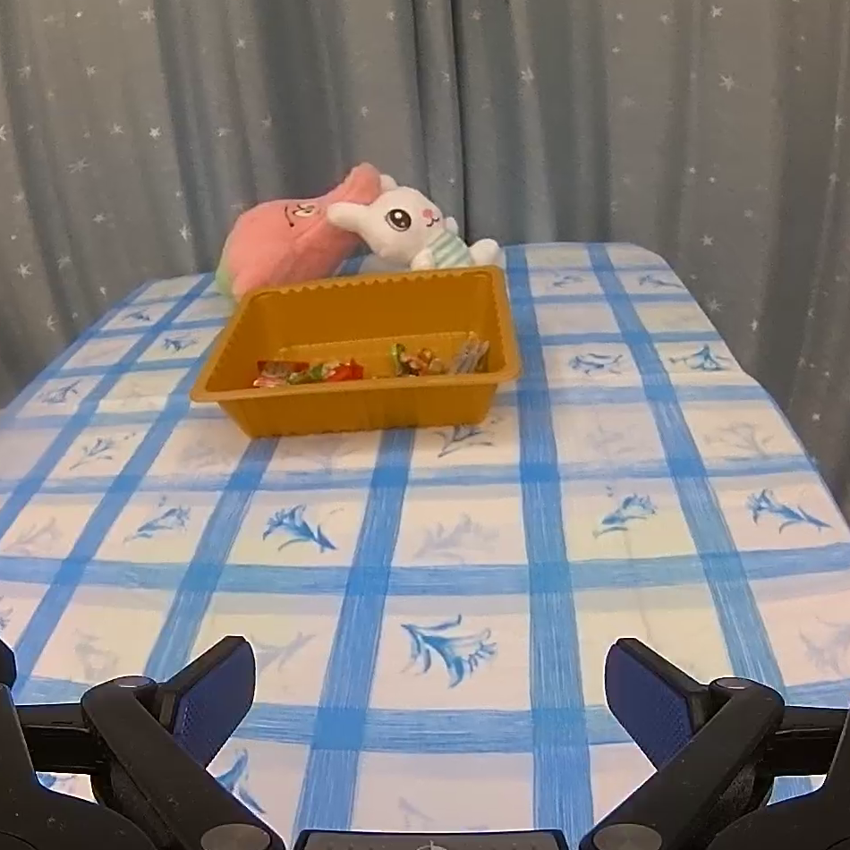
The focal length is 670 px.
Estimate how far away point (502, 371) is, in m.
0.51
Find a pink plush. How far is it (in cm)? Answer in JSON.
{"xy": [280, 242], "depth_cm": 73.2}
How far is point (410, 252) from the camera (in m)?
0.71
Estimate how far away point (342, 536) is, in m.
0.46
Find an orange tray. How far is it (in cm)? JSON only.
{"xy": [344, 318], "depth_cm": 67.3}
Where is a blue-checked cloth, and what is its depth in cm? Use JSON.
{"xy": [429, 593], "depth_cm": 41.3}
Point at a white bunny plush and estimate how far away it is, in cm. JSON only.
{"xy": [404, 229], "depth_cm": 69.6}
